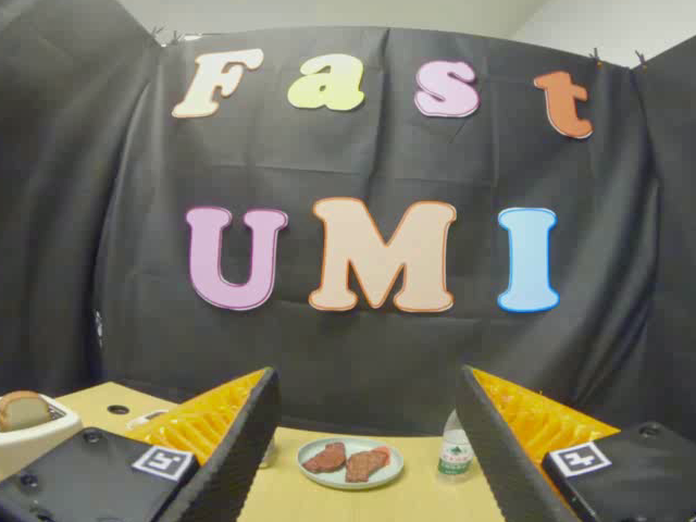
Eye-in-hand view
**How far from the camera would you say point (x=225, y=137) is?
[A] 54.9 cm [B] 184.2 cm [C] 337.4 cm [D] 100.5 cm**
[D] 100.5 cm

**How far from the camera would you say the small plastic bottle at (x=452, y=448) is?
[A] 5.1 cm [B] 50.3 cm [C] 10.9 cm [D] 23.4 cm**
[B] 50.3 cm

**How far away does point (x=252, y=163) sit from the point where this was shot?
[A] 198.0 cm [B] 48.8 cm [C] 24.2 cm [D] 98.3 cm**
[D] 98.3 cm

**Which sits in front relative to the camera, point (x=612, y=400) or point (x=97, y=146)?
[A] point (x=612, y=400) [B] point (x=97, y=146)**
[A] point (x=612, y=400)

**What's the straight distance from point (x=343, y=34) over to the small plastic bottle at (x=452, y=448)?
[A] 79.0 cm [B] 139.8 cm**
[B] 139.8 cm

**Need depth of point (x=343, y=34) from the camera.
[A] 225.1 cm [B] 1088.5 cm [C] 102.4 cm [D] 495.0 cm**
[C] 102.4 cm

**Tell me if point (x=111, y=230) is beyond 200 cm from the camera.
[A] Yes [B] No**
[B] No

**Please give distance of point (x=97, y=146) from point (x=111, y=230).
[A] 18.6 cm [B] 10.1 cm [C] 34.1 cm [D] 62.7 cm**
[C] 34.1 cm

